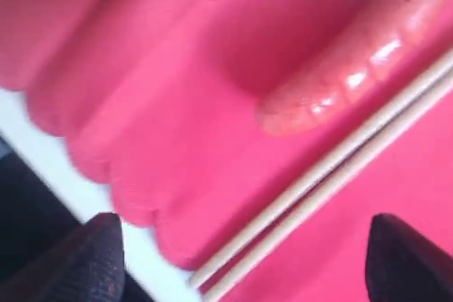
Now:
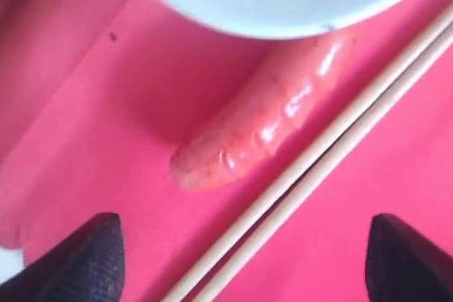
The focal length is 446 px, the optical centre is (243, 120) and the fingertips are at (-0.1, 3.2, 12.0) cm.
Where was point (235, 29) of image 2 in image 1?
out of view
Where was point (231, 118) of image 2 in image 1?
[317, 67]
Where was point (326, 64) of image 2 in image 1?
[415, 21]
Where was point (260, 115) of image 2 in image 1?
[347, 65]
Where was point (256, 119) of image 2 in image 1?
[342, 68]
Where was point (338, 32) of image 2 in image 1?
out of view
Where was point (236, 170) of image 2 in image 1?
[319, 116]
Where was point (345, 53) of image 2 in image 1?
[434, 12]
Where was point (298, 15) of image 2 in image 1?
out of view
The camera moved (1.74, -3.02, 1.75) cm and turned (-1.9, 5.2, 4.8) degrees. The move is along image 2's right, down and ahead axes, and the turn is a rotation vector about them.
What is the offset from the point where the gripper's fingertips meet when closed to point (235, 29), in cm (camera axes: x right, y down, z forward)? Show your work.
In image 1: out of view, so can't triangulate
Estimated depth ~ 13.7 cm
Right of the camera = (x - centre x) * depth / focal length = (235 - 243) * 13.7 / 446 = -0.2 cm
Down from the camera = (y - centre y) * depth / focal length = (29 - 120) * 13.7 / 446 = -2.8 cm
Offset = (right, down, depth) - fingertips = (-0.2, -2.8, 13.7) - (-0.1, 3.2, 12.0) = (-0.1, -6.0, 1.7) cm
Between the fingers? no
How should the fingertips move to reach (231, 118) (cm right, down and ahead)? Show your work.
In image 1: (317, 67)
Lens distortion: small
Without the rotation = (317, 67) rotated by (1.9, -5.2, -4.8) degrees = (271, 48)
Shift in y = 48 - 118 = -70 px
Pixels from centre = 48 - 120 = -72 px
Depth = (focal length * move down - pixels from centre * move ahead) / shift = (446 * (-3.02) - (-72) * 1.75) / (-70) = (-1346.92 - (-126)) / (-70) = -1220.92 / (-70) = 17.4 cm
Right of the camera = (x - centre x) * depth / focal length = (231 - 243) * 17.4 / 446 = -0.5 cm
Down from the camera = (y - centre y) * depth / focal length = (118 - 120) * 17.4 / 446 = -0.1 cm
Offset = (right, down, depth) - fingertips = (-0.5, -0.1, 17.4) - (-0.1, 3.2, 12.0) = (-0.4, -3.3, 5.4) cm
Between the fingers? no
